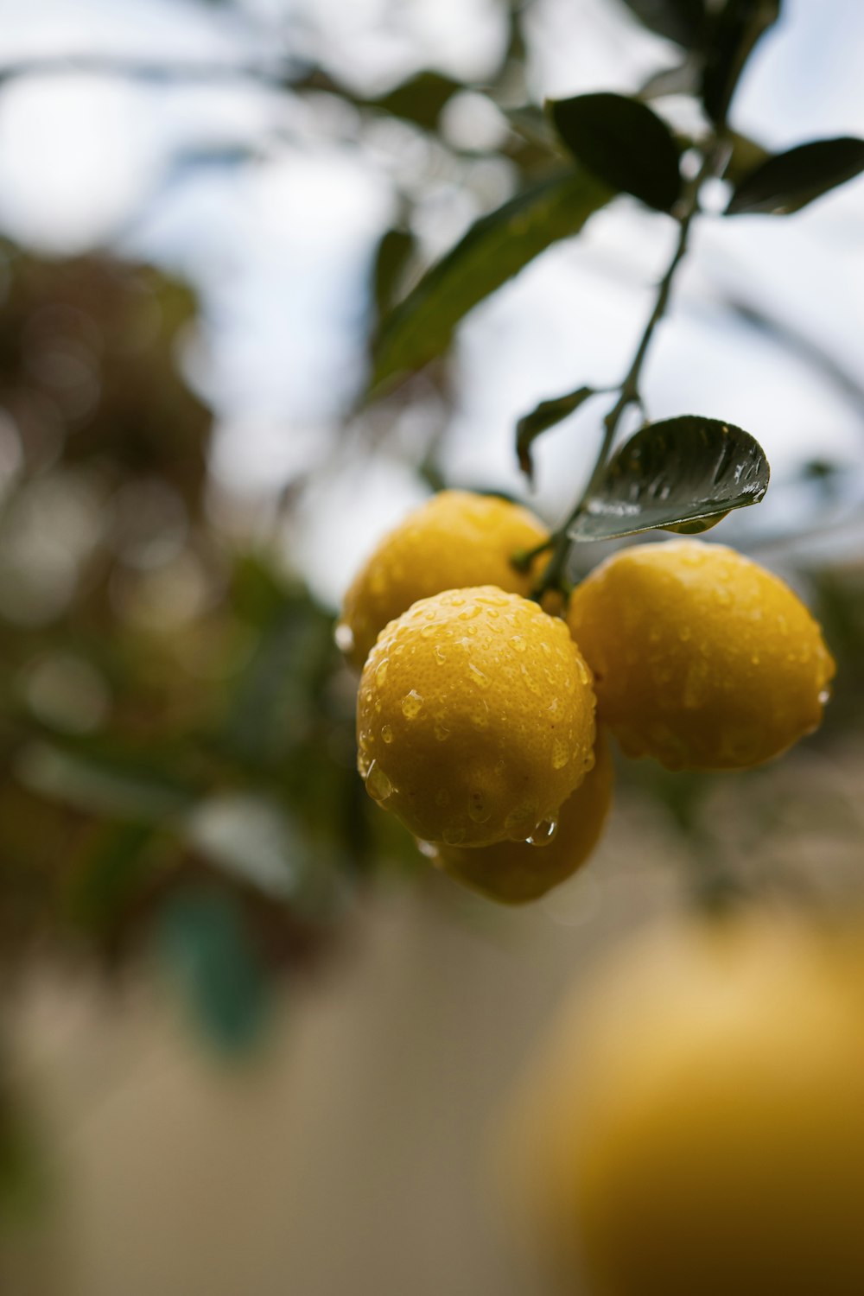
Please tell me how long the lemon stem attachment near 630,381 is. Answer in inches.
Approx. 4.9 in.
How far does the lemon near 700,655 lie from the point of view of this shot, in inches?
Approx. 13.2 in.
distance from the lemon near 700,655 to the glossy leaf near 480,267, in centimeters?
Approx. 14.5 cm.
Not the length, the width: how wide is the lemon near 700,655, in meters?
Approx. 0.055 m.
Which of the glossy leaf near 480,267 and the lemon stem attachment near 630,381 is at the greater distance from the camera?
The glossy leaf.
